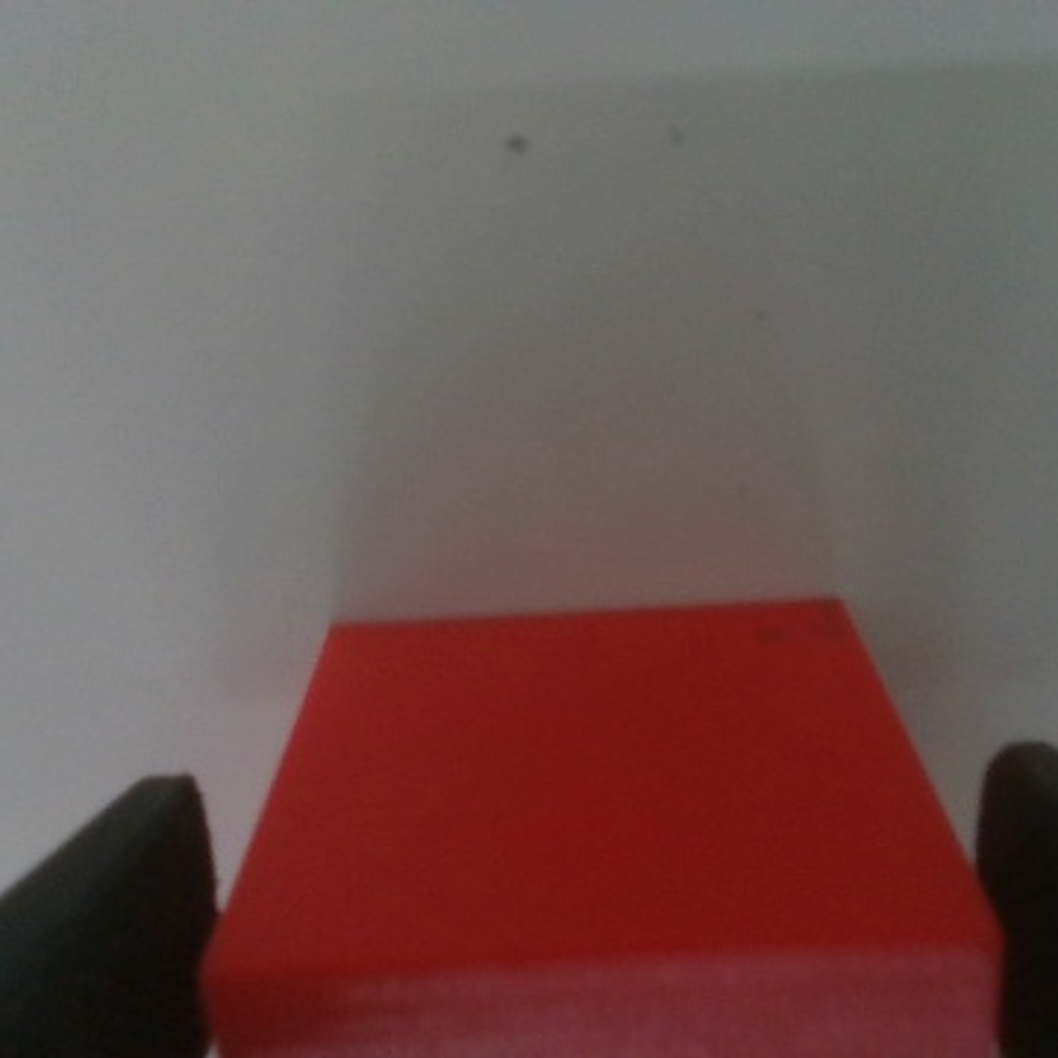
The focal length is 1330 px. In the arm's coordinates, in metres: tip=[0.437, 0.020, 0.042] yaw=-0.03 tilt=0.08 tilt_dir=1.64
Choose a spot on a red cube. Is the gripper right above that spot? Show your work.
Red cube: pixel (606, 809)
Going straight down, the gripper lands at: (617, 855)
Error right in the picture ≈ 0.000 m
Error up in the picture ≈ 0.009 m
Picture right, in the arm's axes = (cos(yaw), sin(yaw)) = (cos(-0.03), sin(-0.03)) = (1.000, -0.030)
Picture up, in the arm's axes = (-sin(yaw), cos(yaw)) = (0.030, 1.000)
Move = error right * picture right + error up * picture up = 0.000 * (1.000, -0.030) + 0.009 * (0.030, 1.000) = (0.000, 0.009) m
Target = tip + move = (0.437, 0.020) + (0.000, 0.009) = (0.437, 0.029) m
Length of the move = sqrt(0.000^2 + 0.009^2) = 0.009 m
Lined up (within 0.02 m)? 0.009 < 0.02, so yes
